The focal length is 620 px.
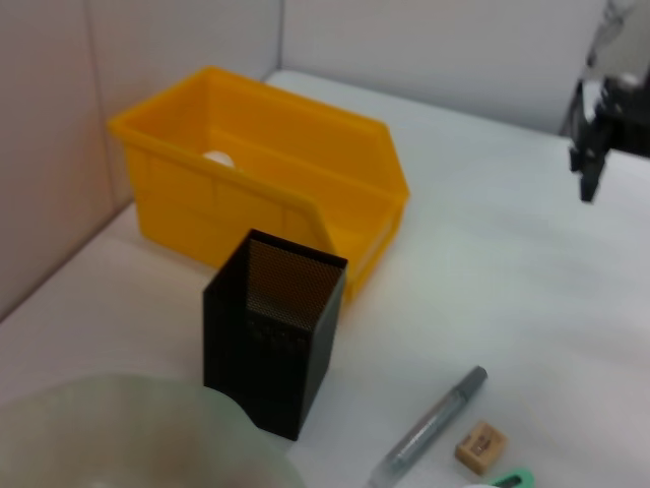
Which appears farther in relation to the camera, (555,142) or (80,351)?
(555,142)

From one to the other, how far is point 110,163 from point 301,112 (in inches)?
7.07

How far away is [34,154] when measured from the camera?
0.47m

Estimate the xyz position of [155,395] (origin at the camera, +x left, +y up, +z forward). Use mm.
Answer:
(99, -91, 381)

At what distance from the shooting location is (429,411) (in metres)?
0.45

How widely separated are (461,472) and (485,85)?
0.57 m

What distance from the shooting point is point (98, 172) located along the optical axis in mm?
552

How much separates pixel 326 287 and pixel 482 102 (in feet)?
1.74

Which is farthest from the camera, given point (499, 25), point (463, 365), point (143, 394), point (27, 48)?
point (499, 25)

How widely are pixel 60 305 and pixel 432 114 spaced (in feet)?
1.75

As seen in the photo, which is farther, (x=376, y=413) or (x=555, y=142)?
(x=555, y=142)

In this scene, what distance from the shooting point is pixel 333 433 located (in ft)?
1.43

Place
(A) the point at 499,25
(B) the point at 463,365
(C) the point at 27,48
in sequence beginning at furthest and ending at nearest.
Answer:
1. (A) the point at 499,25
2. (B) the point at 463,365
3. (C) the point at 27,48

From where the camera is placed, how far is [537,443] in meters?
0.45

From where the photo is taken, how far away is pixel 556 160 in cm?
76.3

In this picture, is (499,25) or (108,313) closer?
(108,313)

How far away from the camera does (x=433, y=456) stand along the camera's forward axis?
430mm

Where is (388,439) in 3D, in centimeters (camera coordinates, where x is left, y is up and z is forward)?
(-4.9, -13.6, 43.6)

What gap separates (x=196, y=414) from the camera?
38.0 cm

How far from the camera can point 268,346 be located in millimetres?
378

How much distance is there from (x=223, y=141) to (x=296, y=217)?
0.20 m

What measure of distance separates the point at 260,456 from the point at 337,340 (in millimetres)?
157

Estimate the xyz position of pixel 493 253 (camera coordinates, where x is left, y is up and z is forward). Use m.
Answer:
(-0.172, -0.007, 0.611)
